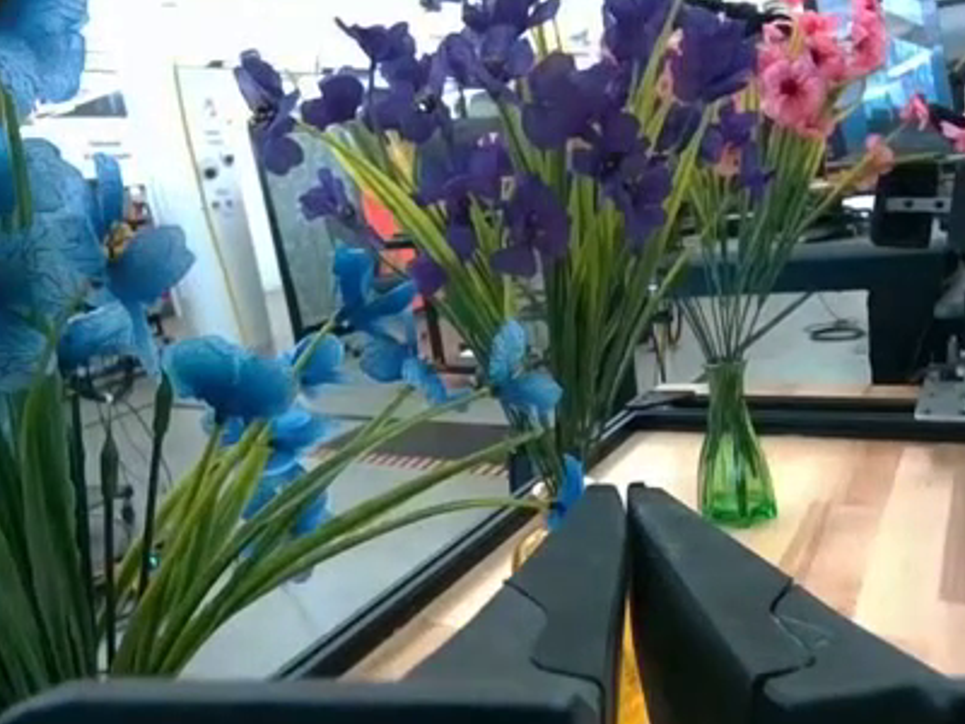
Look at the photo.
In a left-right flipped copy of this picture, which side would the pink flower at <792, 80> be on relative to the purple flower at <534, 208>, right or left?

left

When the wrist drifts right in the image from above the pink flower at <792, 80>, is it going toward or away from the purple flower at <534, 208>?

away from

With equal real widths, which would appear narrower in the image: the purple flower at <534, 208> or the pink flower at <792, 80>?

the pink flower

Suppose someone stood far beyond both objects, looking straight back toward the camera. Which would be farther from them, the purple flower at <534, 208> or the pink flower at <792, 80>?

the purple flower

